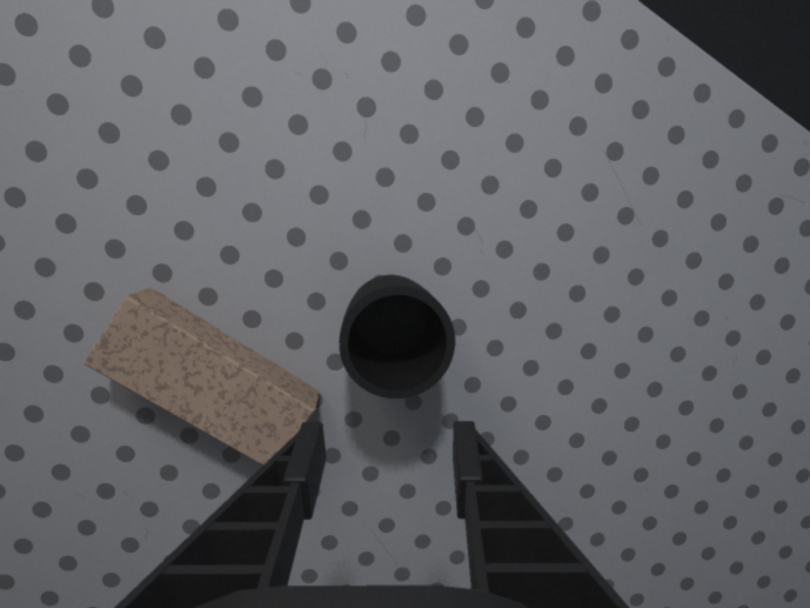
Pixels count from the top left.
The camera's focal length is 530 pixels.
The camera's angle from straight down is 11°.
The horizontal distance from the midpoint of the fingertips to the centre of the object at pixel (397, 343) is 14 mm.
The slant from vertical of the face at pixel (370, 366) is 2°.
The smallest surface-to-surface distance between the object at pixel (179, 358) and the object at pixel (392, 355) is 28 mm.
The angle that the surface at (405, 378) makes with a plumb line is 1°.
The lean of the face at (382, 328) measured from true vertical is 90°.
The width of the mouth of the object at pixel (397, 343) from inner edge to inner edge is 38 mm.
